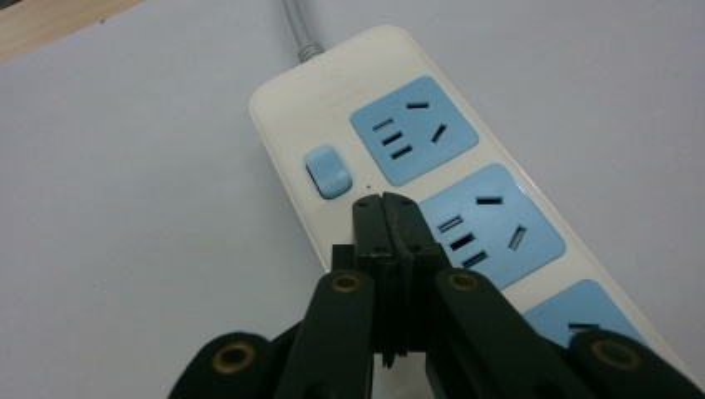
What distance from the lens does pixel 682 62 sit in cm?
15.6

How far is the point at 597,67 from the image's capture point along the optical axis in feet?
0.526

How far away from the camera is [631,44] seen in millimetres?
163

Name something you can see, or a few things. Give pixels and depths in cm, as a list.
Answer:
- blue rocker switch [326,172]: 12.2 cm
- strip [316,107]: 13.5 cm

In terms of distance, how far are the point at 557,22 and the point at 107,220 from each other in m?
0.232

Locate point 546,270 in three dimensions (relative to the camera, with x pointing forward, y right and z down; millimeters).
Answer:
(102, 55, 20)

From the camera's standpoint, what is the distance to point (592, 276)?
100mm

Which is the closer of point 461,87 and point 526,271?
point 526,271

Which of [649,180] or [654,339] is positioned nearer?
[654,339]

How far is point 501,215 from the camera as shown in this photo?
10.9 cm

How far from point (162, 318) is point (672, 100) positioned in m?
0.228

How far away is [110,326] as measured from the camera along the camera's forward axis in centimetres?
14.5

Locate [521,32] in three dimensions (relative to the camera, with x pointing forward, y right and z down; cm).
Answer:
(17.3, 8.2, -8.1)

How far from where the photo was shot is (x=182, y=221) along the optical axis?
159 mm

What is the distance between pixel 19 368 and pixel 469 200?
0.186 metres

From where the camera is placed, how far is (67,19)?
0.259 metres

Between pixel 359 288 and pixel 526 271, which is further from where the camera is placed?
pixel 526 271

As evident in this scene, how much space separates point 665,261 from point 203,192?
0.184m
